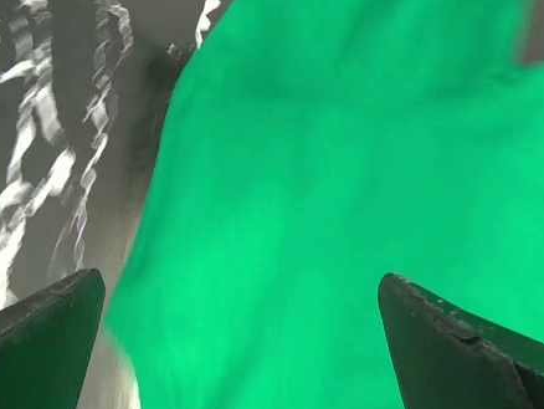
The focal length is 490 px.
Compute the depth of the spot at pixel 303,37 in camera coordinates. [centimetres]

Maybe 29 cm.

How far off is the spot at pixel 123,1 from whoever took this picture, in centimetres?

28 cm, roughly.

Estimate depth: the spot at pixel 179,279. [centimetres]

The spot at pixel 179,279 sits about 30 cm away.

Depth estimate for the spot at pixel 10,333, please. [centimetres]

The spot at pixel 10,333 sits about 9 cm away.

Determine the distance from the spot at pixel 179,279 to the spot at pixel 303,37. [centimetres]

About 16 cm, straight-line.

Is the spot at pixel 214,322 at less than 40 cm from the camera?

yes

